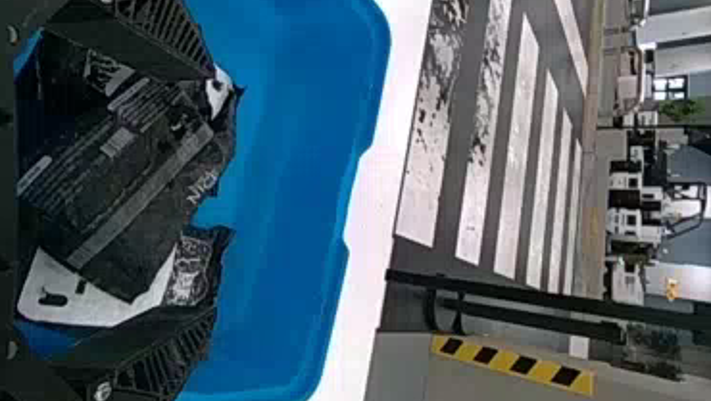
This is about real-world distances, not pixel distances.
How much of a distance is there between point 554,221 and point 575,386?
3024 millimetres

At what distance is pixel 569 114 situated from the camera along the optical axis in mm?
4988

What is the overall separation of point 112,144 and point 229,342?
0.185 m

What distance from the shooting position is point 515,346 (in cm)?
225.8

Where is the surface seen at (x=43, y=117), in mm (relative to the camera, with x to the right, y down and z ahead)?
(-144, -38, 193)

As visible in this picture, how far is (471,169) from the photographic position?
264.7 centimetres

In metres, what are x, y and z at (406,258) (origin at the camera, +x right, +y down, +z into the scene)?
(0.248, 0.279, 2.028)

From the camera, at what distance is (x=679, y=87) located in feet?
21.362

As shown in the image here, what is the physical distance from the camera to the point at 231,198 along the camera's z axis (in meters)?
0.322

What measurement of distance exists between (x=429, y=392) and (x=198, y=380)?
2192mm

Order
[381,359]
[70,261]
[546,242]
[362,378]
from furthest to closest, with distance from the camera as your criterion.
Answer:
[546,242]
[381,359]
[362,378]
[70,261]

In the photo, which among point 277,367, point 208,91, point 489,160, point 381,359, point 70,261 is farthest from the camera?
point 489,160

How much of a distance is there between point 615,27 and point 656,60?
1147mm

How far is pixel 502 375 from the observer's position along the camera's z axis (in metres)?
2.002

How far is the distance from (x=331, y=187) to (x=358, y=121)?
0.059 m

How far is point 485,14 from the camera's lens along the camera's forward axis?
2769mm

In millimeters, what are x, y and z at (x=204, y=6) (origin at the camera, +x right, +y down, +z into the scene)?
(-108, -140, 297)

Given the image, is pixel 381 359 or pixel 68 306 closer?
pixel 68 306

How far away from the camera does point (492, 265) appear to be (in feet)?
9.901

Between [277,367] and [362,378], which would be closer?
[277,367]

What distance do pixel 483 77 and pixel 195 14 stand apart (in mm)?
2746

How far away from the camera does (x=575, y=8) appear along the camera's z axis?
5.064 meters

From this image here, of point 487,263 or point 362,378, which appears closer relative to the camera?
point 362,378
